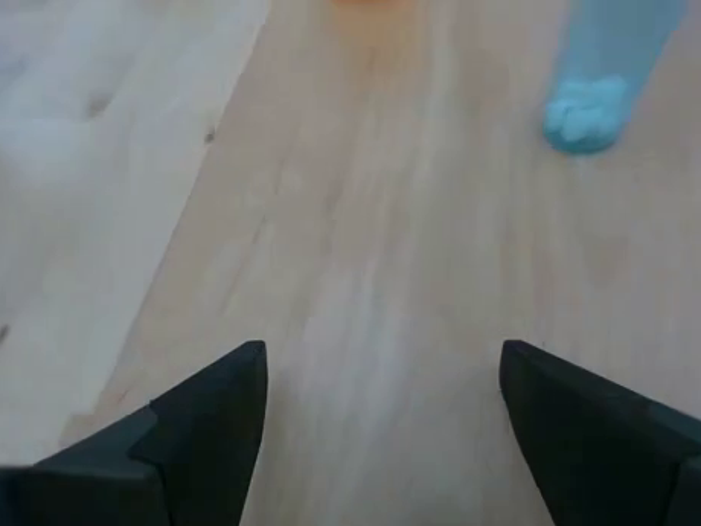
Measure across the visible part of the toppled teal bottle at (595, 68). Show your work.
Physical size ≈ 2.2 cm
Opposite edges: (558, 58), (644, 82)
Apparent size = √((644 - 558)² + (82 - 58)²) = 89 px
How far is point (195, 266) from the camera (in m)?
0.14
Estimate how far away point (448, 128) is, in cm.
15.2
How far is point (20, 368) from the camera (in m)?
0.13
